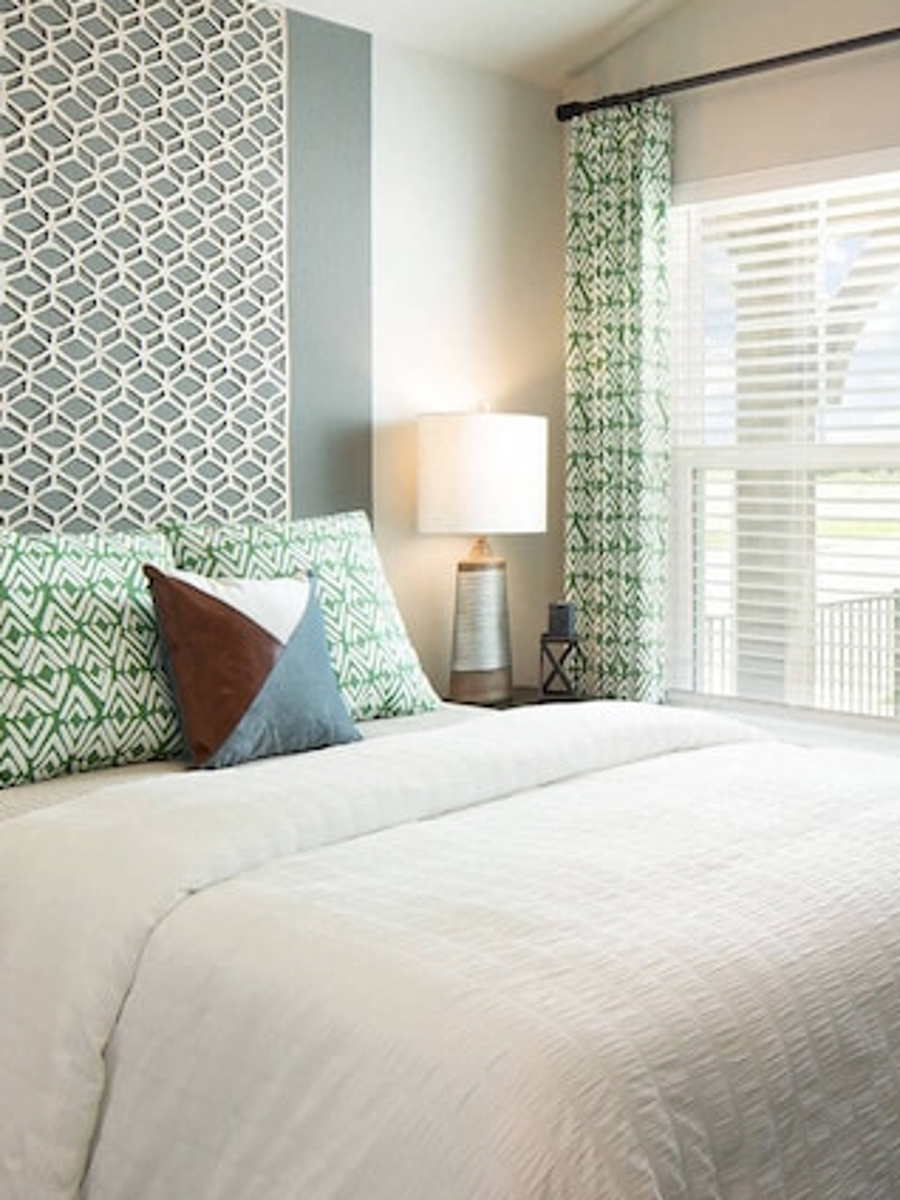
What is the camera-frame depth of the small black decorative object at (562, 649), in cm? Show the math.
Opposite edges: (560, 601), (560, 698)
Real size parallel to the image plane ≈ 27.8 cm
Size in pixels = 698 − 601 = 97 px
Focal length ≈ 1400 px
Distance = focal length × real size / size in pixels = 1400 × 27.8 / 97 = 401.2 cm
